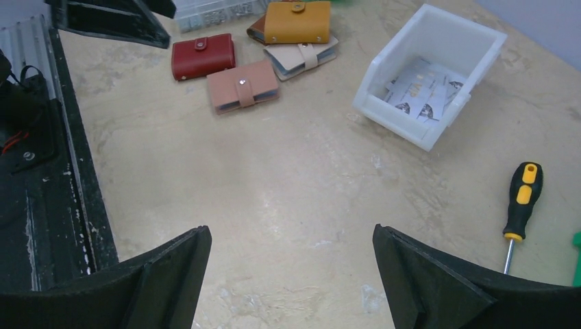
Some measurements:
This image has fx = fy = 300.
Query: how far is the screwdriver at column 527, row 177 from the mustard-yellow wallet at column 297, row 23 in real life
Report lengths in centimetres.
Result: 38.5
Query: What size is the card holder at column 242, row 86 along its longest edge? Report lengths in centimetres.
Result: 10.5
